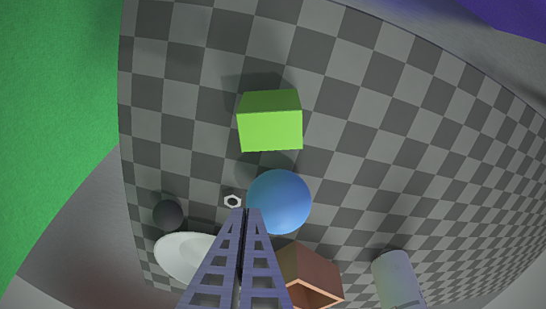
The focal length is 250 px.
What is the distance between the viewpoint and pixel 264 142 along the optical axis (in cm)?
19.8

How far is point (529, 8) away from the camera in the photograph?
39.0 cm

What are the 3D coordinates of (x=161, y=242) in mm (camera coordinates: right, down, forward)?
(-156, 125, 321)

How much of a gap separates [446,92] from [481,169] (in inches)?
5.98

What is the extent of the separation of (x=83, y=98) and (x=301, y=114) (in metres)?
0.653

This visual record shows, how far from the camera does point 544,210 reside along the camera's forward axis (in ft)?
1.141

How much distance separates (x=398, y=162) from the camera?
271mm

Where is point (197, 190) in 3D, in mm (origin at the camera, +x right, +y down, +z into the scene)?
(-90, 44, 295)

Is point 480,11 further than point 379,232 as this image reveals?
Yes

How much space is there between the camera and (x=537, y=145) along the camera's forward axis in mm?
255

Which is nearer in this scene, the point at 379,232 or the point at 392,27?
the point at 392,27

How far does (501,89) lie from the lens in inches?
8.46

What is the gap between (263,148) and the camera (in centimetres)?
20.1

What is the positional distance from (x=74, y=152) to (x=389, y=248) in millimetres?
770

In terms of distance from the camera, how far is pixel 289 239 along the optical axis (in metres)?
0.339

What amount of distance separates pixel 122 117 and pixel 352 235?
33.0 cm
